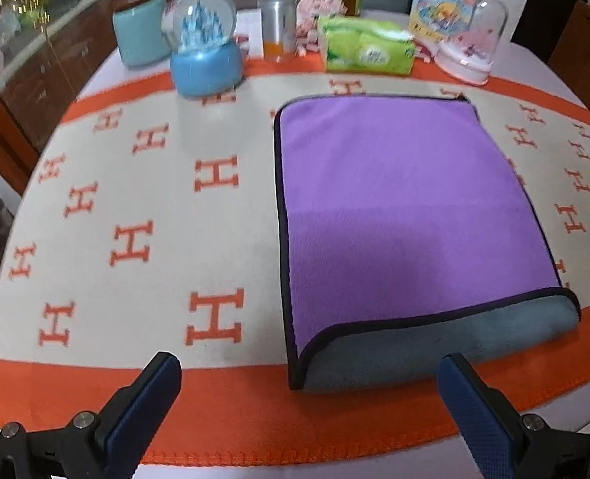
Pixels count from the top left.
(1) Estimate depth: the green tissue pack at (368,49). Reply in plain English.
Solution: The z-distance from the camera to the green tissue pack at (368,49) is 14.3 in.
(2) Find the distance between the blue snow globe at (206,51) and the camera. Reply in plain English.
Solution: The blue snow globe at (206,51) appears at a camera distance of 12.6 in.
(3) Depth ordering question: the purple towel at (403,211) in front of the teal canister at (141,34) relative to the camera? Reply YES or NO.
Solution: YES.
(4) When you look at this photo, can you tell me which of the two, the spot at (225,215) or the can at (278,29), is positioned farther away from the camera that took it? Reply in plain English.
Solution: Of the spot at (225,215) and the can at (278,29), the more distant from the viewpoint is the can at (278,29).
(5) The spot at (71,130) further away than the spot at (166,273)? Reply YES or NO.
Solution: YES.
(6) Straight-line distance, the teal canister at (141,34) to the can at (278,29)? Reply in plain English.
Solution: The teal canister at (141,34) and the can at (278,29) sit about 9.4 in from each other.
(7) Can you see whether the spot at (186,155) or the spot at (327,252) is farther from the camera? Reply in plain English.
Solution: For the spot at (186,155) versus the spot at (327,252), the deeper object is the spot at (186,155).
(8) Let me know the depth of the spot at (258,213). Reply in plain English.
Solution: Looking through the camera, the spot at (258,213) is about 11.0 in away.
